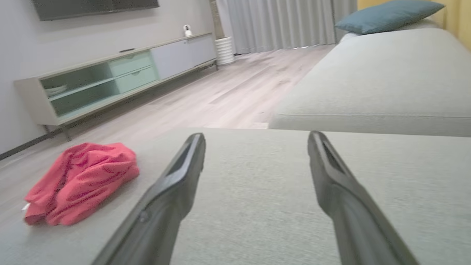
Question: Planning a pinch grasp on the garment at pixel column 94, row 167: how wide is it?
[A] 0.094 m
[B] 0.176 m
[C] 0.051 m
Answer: [A] 0.094 m

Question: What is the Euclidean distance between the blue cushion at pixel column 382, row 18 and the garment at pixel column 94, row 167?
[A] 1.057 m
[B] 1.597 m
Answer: [B] 1.597 m

